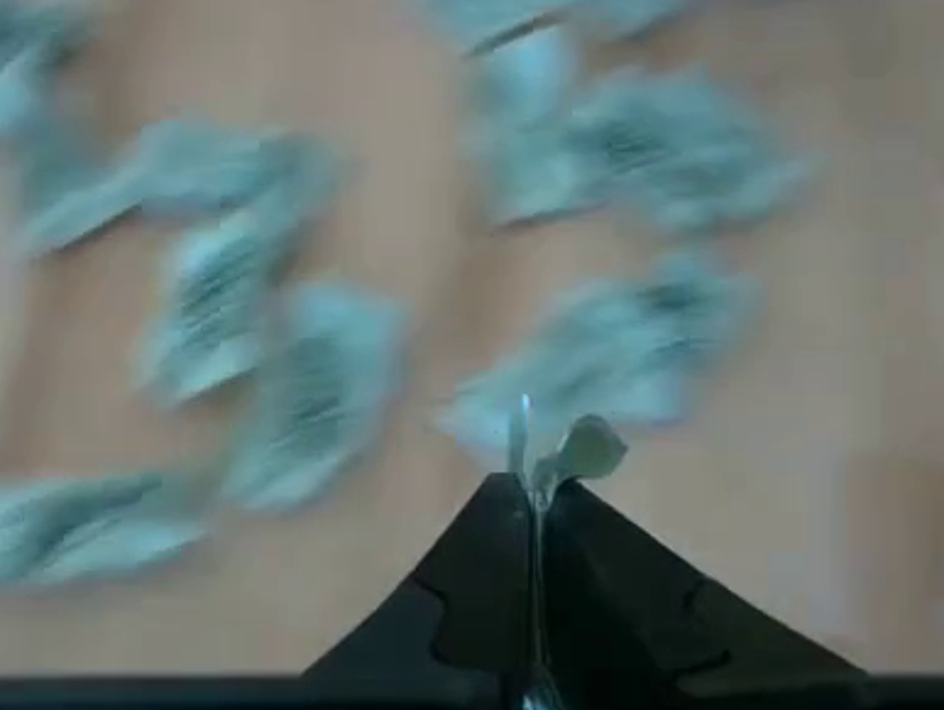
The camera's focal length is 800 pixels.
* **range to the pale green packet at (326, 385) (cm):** 19.9
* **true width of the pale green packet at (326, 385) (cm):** 3.3
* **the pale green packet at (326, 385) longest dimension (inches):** 2.4
